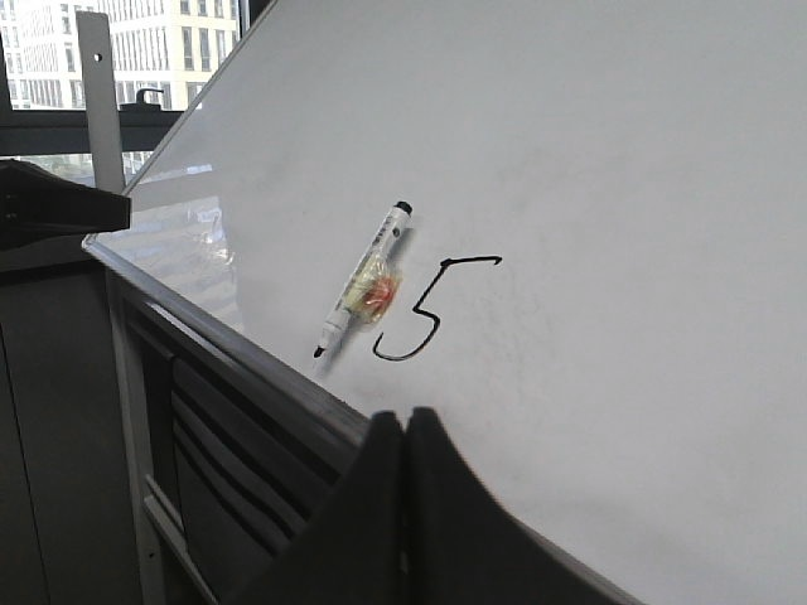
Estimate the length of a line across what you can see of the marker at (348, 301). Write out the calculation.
Real size ~ 13.6 cm
Opposite edges: (316, 356), (406, 203)
Size in the image = sqrt((406 - 316)**2 + (356 - 203)**2) = 178 px
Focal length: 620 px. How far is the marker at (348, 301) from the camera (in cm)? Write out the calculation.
Depth = focal length * real size / size in the image = 620 * 13.6 / 178 = 47.4 cm
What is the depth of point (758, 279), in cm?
30.3
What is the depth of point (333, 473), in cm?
42.2
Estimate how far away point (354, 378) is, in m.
0.43
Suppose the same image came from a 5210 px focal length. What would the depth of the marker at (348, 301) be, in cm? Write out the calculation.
Depth = focal length * real size / size in the image = 5210 * 13.6 / 178 = 398.1 cm
